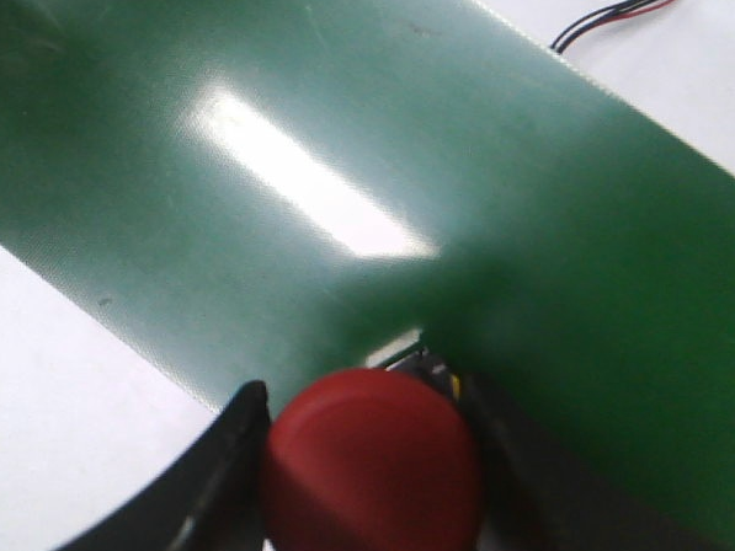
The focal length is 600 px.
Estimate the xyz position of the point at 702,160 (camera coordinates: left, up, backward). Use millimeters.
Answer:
(-93, 32, -168)

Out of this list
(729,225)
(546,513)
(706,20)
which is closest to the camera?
(546,513)

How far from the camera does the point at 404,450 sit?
9.0 centimetres

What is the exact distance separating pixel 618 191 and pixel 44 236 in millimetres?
169

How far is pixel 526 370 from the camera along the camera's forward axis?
17.3 cm

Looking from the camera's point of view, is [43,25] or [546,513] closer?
[546,513]

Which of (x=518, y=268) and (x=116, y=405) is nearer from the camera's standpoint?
(x=518, y=268)

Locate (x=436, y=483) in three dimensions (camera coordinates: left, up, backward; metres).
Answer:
(-0.010, -0.030, -0.089)

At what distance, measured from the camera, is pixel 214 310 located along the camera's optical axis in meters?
0.182

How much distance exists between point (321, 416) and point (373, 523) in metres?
0.017

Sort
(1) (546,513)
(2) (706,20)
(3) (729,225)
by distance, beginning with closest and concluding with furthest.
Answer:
(1) (546,513), (3) (729,225), (2) (706,20)

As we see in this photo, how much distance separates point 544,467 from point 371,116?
12.0 centimetres

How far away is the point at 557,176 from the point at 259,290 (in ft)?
0.304

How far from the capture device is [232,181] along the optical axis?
17.9 centimetres

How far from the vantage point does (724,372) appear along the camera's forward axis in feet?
0.553

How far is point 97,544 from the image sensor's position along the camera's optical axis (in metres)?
0.067

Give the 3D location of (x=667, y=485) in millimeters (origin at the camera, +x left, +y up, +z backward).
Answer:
(-84, -58, -171)

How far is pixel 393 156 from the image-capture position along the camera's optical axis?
175 mm

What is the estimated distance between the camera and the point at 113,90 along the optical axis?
0.181m

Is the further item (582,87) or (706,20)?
(706,20)

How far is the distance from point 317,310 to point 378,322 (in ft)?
0.062

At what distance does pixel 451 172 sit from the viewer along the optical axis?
173 mm

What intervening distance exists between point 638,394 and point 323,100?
12.3 cm
